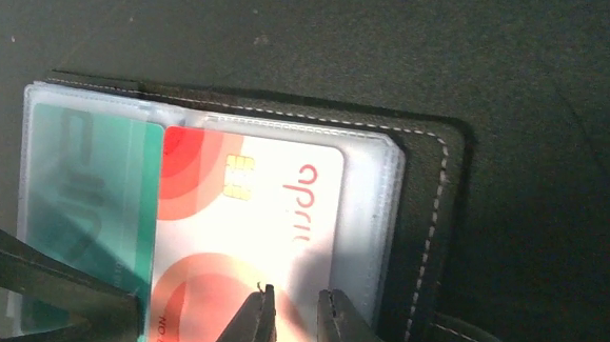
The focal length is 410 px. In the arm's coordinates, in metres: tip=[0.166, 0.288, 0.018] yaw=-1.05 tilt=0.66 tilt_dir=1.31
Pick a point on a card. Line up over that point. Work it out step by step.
Card: at (249, 204)
Spot straight below the gripper: (301, 310)
Gap right in the picture ≈ -0.015 m
Gap up in the picture ≈ 0.025 m
Picture right, in the arm's axes = (cos(yaw), sin(yaw)) = (cos(-1.05), sin(-1.05)) = (0.498, -0.867)
Picture up, in the arm's axes = (-sin(yaw), cos(yaw)) = (0.867, 0.498)
Move = gap right · picture right + gap up · picture up = -0.015 · (0.498, -0.867) + 0.025 · (0.867, 0.498) = (0.014, 0.025) m
New position = tip + move = (0.166, 0.288) + (0.014, 0.025) = (0.180, 0.313) m
Length of the move = √(0.014² + 0.025²) = 0.029 m
Lined up to begin with (within 0.02 m)? 0.029 ≥ 0.02, so no
